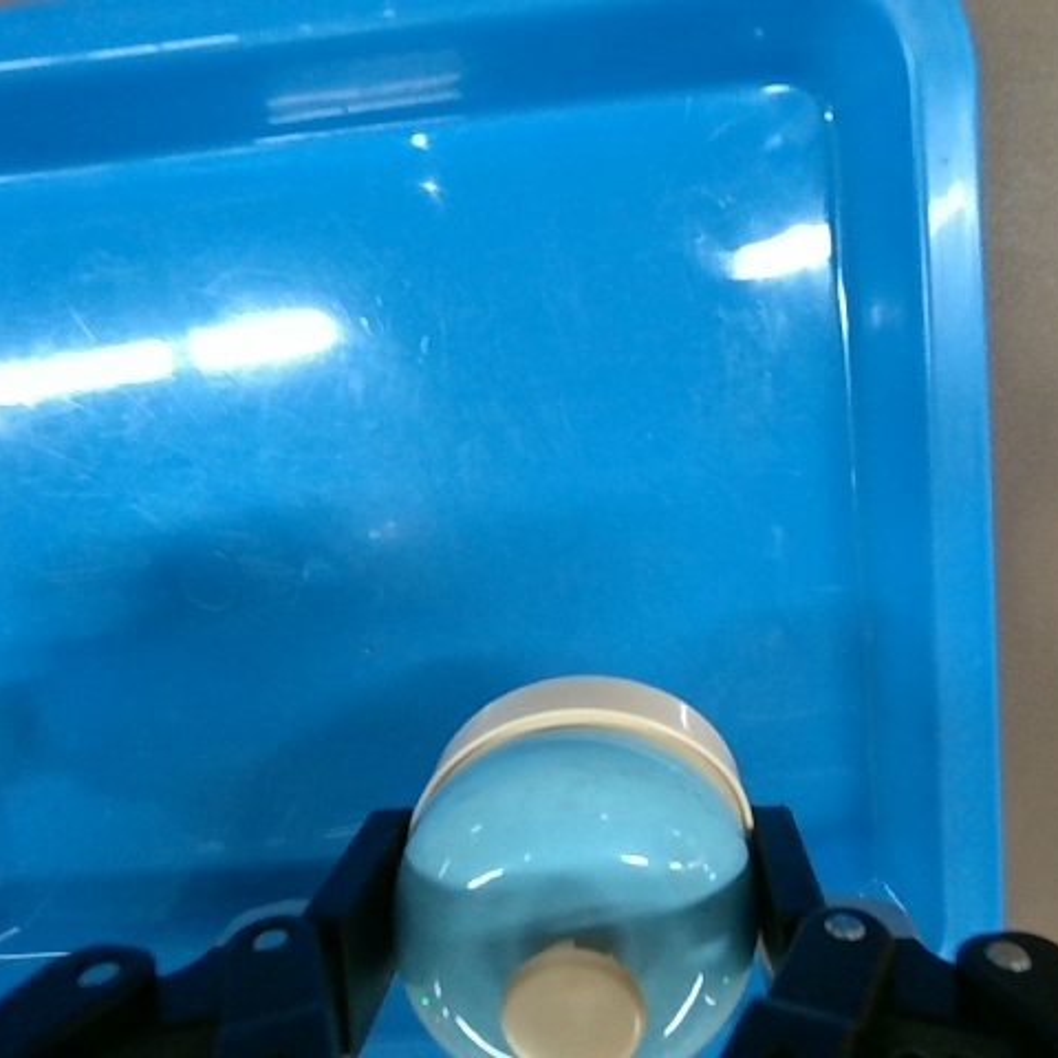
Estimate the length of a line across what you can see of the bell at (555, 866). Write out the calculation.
Real size ≈ 5.3 cm
Opposite edges: (402, 866), (750, 866)
Size in pixels = 750 − 402 = 348 px
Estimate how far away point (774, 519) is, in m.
0.21
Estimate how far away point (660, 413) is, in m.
0.21
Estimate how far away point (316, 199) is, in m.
0.21
